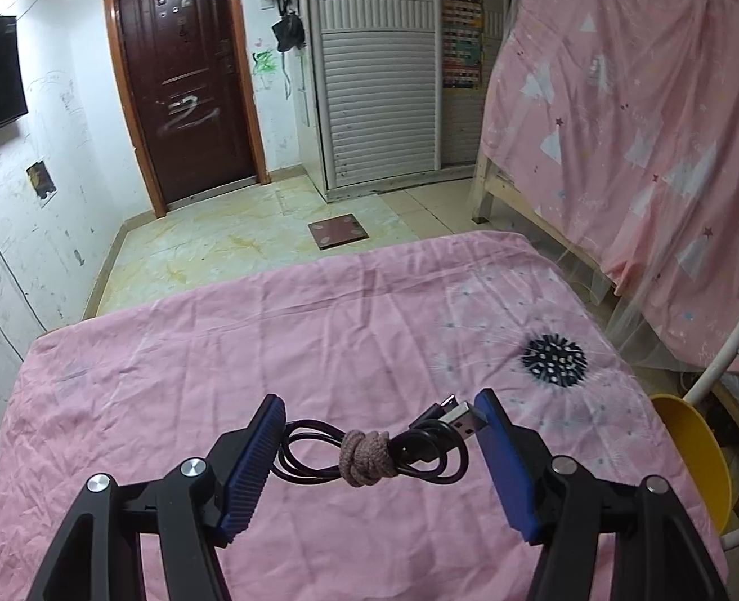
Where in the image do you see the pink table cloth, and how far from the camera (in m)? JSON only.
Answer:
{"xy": [263, 334], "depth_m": 0.258}

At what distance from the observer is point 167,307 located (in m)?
0.282

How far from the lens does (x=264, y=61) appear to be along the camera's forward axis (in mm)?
1821

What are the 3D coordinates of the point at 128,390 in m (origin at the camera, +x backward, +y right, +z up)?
(-0.221, -0.194, -0.070)

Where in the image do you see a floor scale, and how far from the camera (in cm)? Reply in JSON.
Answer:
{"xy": [339, 230], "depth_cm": 181.2}

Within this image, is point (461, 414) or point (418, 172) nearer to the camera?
point (461, 414)

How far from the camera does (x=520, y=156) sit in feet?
4.415

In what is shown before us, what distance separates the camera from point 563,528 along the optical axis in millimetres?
52

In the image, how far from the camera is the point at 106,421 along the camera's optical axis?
19.9 cm

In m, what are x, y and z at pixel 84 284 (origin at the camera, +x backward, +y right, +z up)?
(-1.395, -1.542, 0.105)

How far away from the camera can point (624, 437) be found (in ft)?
0.558

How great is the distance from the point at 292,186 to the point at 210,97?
92.5 cm

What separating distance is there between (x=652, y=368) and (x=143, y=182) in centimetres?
313.9

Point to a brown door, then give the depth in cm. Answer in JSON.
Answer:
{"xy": [184, 70], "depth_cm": 171.7}

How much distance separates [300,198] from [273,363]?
2.066 metres

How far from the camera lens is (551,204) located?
4.112 feet

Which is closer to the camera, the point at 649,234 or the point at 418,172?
the point at 649,234

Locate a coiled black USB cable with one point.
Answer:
(376, 450)

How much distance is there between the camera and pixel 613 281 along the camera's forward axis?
1.006 metres

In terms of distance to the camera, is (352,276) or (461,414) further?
(352,276)

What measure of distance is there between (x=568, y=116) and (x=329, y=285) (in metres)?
1.309
